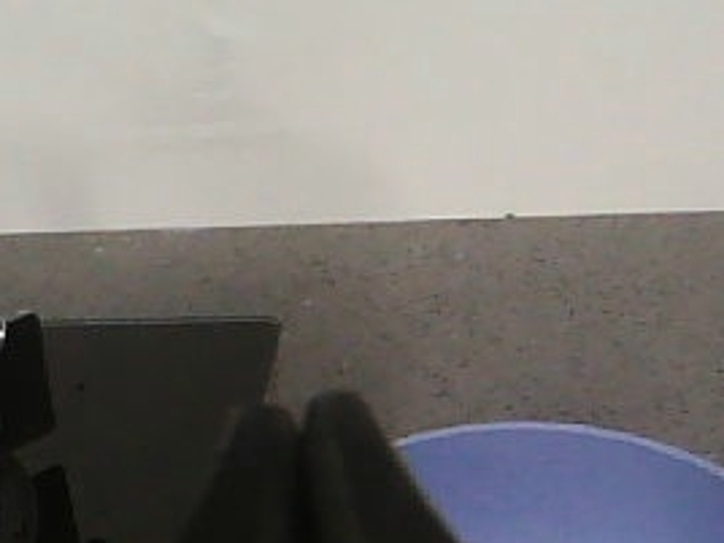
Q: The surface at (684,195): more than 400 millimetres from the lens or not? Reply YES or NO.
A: YES
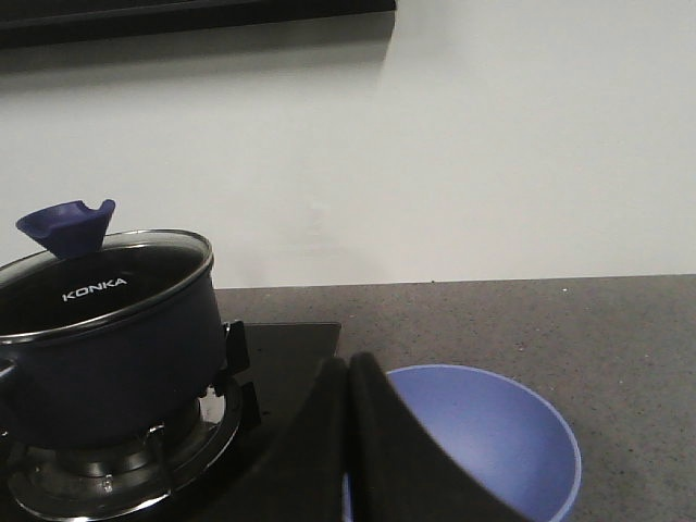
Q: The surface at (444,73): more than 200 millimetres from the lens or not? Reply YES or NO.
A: YES
